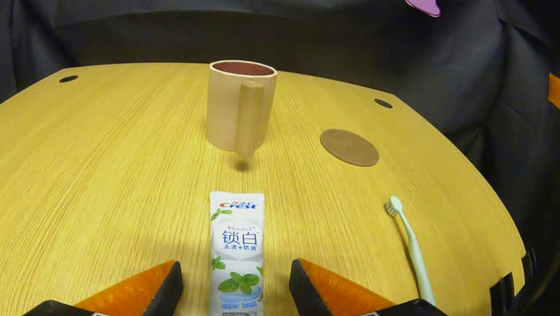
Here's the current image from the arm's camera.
Range to point (74,285) (mm)? Roughly is fine. Point (74,285) sits about 91 millimetres away.
Using depth, how far is the toothbrush at (419,268) from the desk at (64,196) (mm)? Roughly is fine. They're about 329 millimetres apart.
Length of the straight line joining point (74,285) and the coaster at (349,147) (mm)? Roughly is fine. Roughly 340 millimetres in a straight line.
How far back from the lens is the toothbrush at (419,268) (mm)? Roughly is fine. Looks like 160 millimetres.
In this picture, how far from the camera is the desk at (64,196) (mm)? Roughly is fine. Approximately 145 millimetres.
How far is point (107,297) from where the picture was taken (mm)? Roughly is fine. The depth is 71 millimetres.
